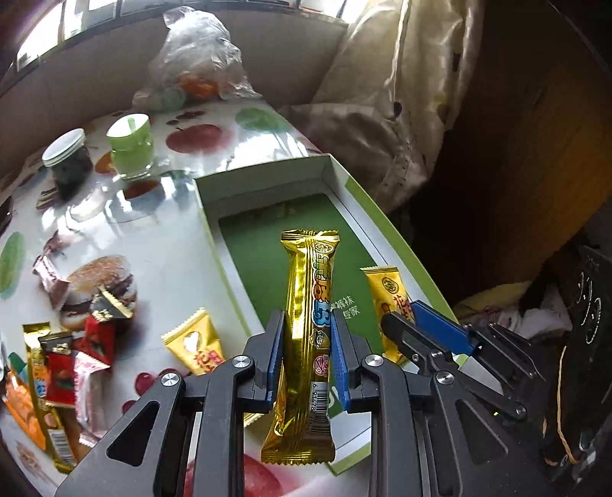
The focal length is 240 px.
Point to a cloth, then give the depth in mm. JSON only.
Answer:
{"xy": [402, 96], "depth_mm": 408}

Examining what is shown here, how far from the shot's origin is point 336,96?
0.534 metres

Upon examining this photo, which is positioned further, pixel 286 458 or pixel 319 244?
pixel 319 244

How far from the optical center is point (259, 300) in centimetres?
17.5

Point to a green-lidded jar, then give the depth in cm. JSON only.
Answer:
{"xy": [130, 143], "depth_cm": 17.8}

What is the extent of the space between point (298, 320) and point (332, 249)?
4.6 cm

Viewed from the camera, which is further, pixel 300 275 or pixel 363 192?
pixel 363 192

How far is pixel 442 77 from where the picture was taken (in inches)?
13.94

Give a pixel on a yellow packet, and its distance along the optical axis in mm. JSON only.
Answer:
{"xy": [195, 342], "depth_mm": 134}

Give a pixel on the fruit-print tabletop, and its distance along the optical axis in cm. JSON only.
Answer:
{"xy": [172, 245], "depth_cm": 18.4}

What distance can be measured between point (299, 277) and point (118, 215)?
0.207 m

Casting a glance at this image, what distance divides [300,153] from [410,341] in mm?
263

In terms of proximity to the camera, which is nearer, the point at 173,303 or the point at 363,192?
the point at 173,303

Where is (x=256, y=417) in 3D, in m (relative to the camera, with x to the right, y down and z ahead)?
(-0.031, 0.103, 0.123)

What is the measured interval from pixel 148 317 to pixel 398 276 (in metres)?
0.193

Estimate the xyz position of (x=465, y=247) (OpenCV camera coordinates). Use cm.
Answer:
(57.1, -3.2, 69.4)

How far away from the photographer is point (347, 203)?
244mm

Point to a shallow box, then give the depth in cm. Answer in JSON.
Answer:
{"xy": [264, 178], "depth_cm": 22.1}

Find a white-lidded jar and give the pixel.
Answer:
[69,161]

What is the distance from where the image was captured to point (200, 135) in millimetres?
279

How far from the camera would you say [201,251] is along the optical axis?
7.36 inches

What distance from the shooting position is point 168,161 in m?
0.238

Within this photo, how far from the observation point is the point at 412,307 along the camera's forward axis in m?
0.156
